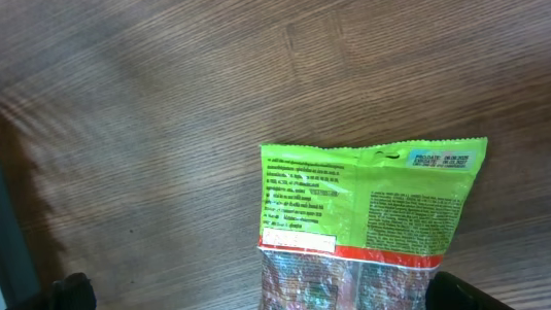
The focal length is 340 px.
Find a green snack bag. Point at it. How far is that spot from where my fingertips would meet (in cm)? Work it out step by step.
Where the fingertips would meet: pixel (259, 291), depth ≈ 9.5 cm
Green snack bag: pixel (363, 204), depth ≈ 22.1 cm
Forward = object depth - fingertip depth = 22.1 - 9.5 = 12.6 cm
Right of the fingertips ≈ 6.7 cm
Down from the fingertips ≈ -1.3 cm
Distance = √(forward² + right² + down²) = √(12.6² + 6.7² + (-1.3)²) = 14.3 cm
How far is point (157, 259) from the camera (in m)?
0.278
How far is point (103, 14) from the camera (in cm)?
25.8
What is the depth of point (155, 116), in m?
0.263
